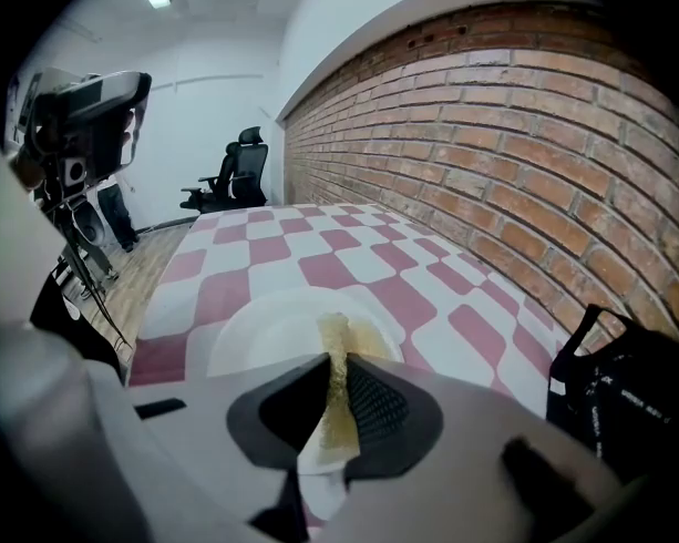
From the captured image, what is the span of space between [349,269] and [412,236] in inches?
9.60

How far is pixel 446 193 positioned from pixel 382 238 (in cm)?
23.8

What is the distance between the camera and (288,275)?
221 mm

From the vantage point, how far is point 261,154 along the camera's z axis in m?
1.391

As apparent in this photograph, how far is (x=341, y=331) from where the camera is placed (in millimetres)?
118

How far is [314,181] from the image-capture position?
4.022ft

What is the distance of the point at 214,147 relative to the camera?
170.9 cm

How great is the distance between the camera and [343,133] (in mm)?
739

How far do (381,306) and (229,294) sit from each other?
18.5cm

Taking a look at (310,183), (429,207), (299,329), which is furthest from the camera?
(310,183)

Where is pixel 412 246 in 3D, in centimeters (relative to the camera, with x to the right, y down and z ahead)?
(16.1, -5.5, 34.6)

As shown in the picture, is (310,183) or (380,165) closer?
(380,165)

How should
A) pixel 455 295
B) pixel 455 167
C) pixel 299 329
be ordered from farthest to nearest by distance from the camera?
1. pixel 455 167
2. pixel 455 295
3. pixel 299 329

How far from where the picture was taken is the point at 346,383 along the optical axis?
0.100 metres

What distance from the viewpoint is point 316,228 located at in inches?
14.30

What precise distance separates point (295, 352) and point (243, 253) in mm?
195

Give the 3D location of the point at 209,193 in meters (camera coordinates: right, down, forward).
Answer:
(-1.519, -0.922, 1.557)

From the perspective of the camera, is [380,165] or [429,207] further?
[380,165]

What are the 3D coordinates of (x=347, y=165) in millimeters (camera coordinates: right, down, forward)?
(40, -547, 775)

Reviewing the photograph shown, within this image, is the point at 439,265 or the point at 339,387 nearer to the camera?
the point at 339,387

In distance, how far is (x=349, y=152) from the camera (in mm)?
733

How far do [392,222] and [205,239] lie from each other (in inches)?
18.60

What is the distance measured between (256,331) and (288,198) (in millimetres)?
2407
